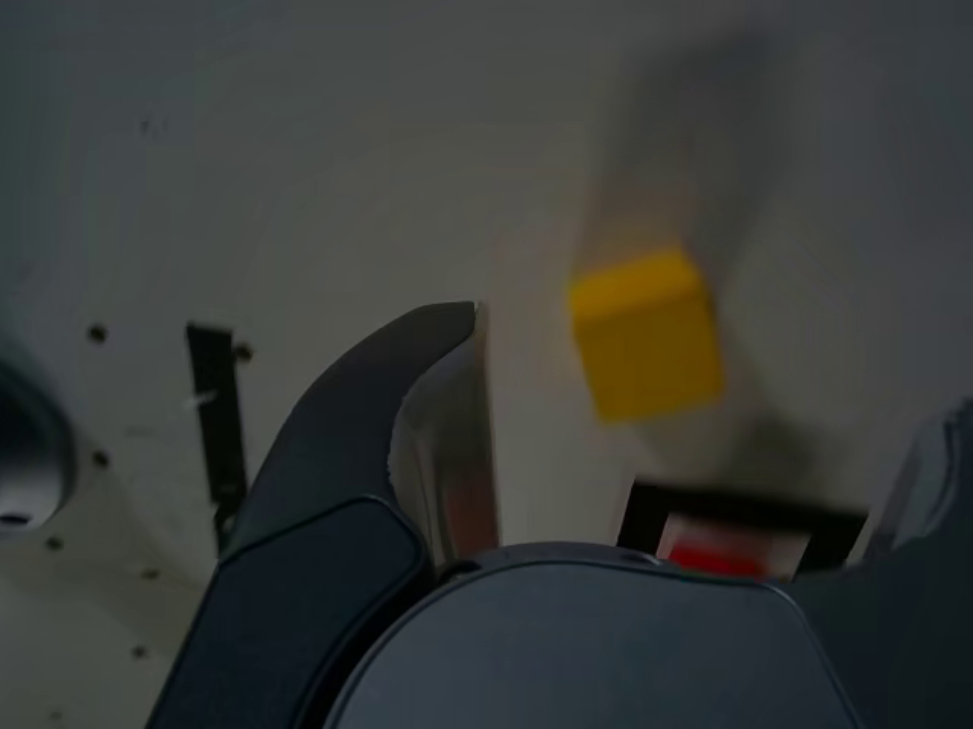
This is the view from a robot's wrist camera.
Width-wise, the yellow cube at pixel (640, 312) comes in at 0.04 meters.
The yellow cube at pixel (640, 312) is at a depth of 0.18 meters.
